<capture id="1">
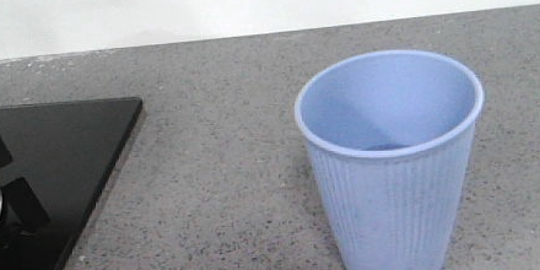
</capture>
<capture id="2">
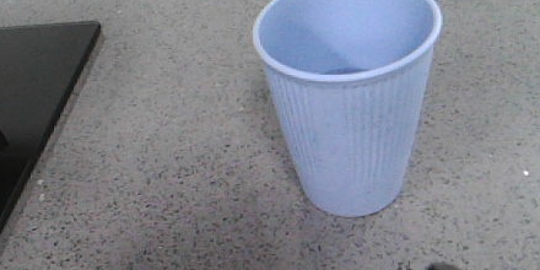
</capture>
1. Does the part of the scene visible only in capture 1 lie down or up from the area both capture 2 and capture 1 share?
up
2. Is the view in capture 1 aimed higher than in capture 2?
yes
